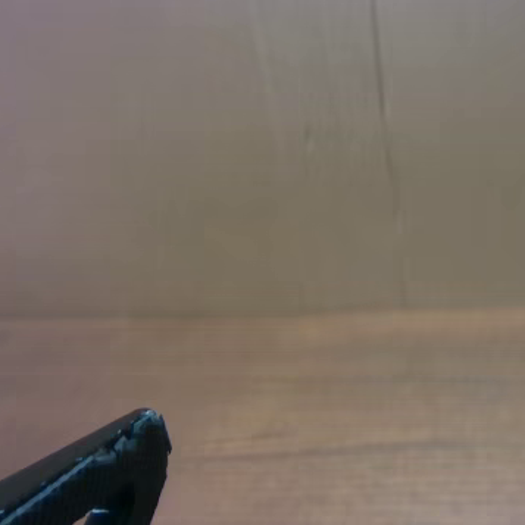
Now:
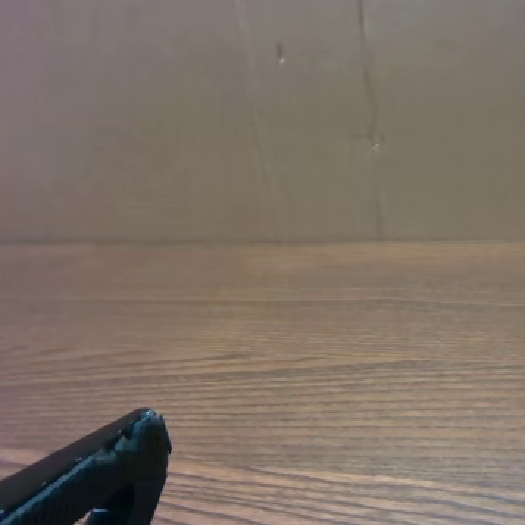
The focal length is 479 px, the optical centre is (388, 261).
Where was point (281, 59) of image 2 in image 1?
[309, 145]
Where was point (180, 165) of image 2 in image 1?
[213, 242]
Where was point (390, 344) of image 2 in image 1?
[419, 422]
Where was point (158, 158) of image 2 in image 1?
[193, 236]
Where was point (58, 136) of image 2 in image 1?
[102, 218]
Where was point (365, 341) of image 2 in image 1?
[395, 419]
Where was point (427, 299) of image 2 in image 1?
[453, 372]
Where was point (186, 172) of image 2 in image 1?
[219, 249]
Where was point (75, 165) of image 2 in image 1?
[117, 244]
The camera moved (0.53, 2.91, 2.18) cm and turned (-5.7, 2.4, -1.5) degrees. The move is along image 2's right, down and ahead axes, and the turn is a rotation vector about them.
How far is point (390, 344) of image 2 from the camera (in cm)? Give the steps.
Same point in image 1: (419, 422)
Lens distortion: small
With the camera's turn undone = (419, 422) rotated by (5.7, -2.4, 1.5) degrees = (395, 371)
Parallax in y = 371 - 344 = 27 px
Pixels from centre = 371 - 261 = 110 px
Depth = (focal length × move down - pixels from centre × move ahead) / parallax = (479 × 2.91 - 110 × 2.18) / 27 = (1393.89 - 239.8) / 27 = 1154.09 / 27 = 42.7 cm
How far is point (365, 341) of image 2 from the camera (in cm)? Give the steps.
Same point in image 1: (395, 419)
Lens distortion: small
With the camera's turn undone = (395, 419) rotated by (5.7, -2.4, 1.5) degrees = (372, 368)
Parallax in y = 368 - 341 = 27 px
Pixels from centre = 368 - 261 = 107 px
Depth = (focal length × move down - pixels from centre × move ahead) / parallax = (479 × 2.91 - 107 × 2.18) / 27 = (1393.89 - 233.26) / 27 = 1160.63 / 27 = 43.0 cm
